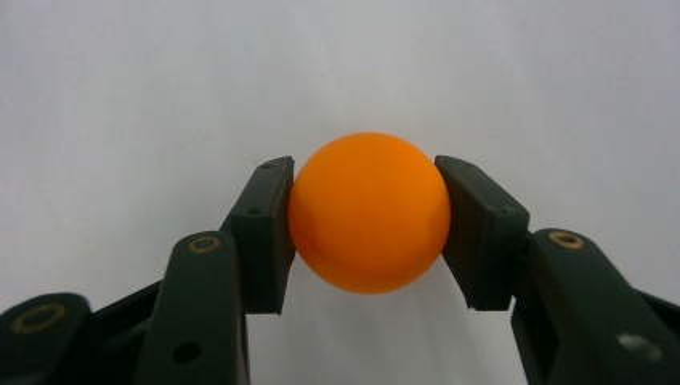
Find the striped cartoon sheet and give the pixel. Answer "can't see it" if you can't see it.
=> can't see it
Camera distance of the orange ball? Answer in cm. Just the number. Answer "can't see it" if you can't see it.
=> 8
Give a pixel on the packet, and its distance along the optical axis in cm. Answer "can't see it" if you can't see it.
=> can't see it
